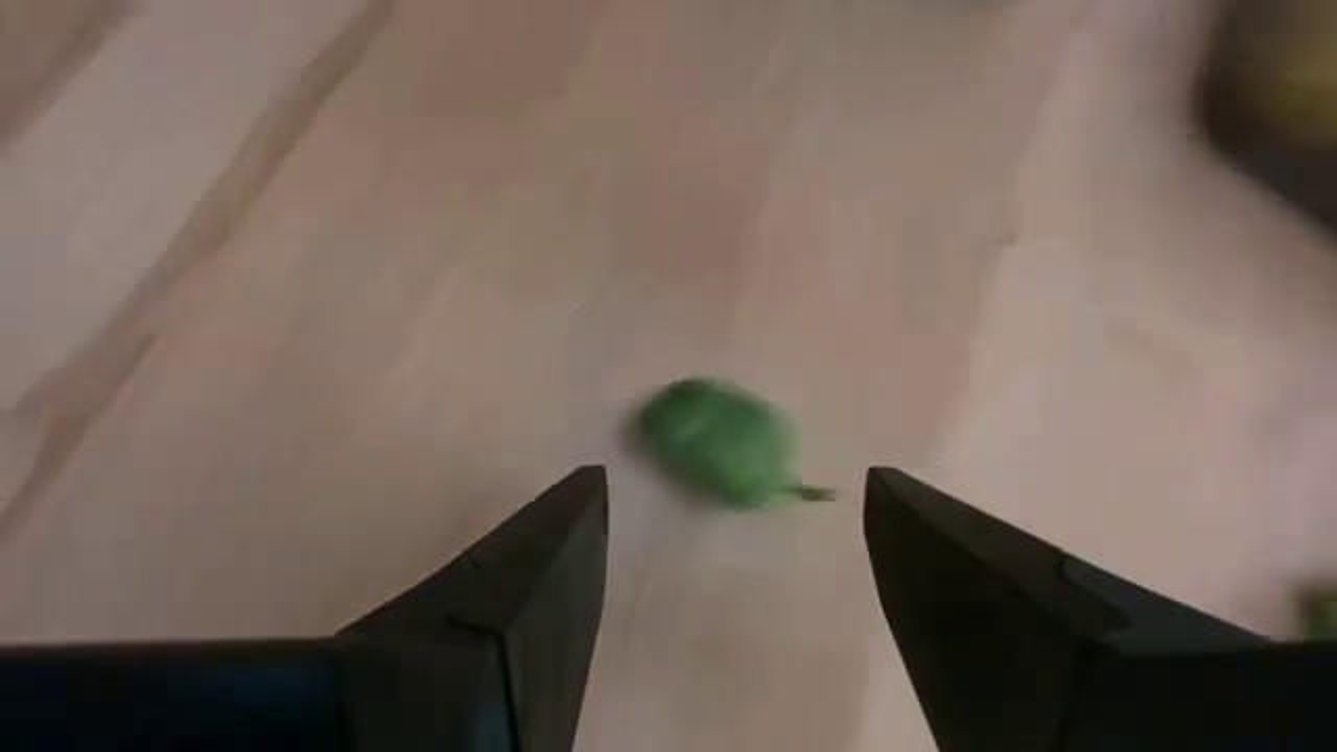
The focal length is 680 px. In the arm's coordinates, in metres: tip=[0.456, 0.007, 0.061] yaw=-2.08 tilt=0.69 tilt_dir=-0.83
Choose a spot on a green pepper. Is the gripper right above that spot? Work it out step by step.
Green pepper: at (717, 435)
Going straight down, the gripper lands at: (652, 526)
Gap right in the picture ≈ 0.009 m
Gap up in the picture ≈ 0.019 m
Picture right, in the arm's axes = (cos(yaw), sin(yaw)) = (cos(-2.08), sin(-2.08)) = (-0.487, -0.873)
Picture up, in the arm's axes = (-sin(yaw), cos(yaw)) = (0.873, -0.487)
Move = gap right × picture right + gap up × picture up = 0.009 × (-0.487, -0.873) + 0.019 × (0.873, -0.487) = (0.012, -0.017) m
New position = tip + move = (0.456, 0.007) + (0.012, -0.017) = (0.468, -0.010) m
Length of the move = √(0.012² + (-0.017)²) = 0.021 m
Lined up (within 0.02 m)? 0.021 ≥ 0.02, so no
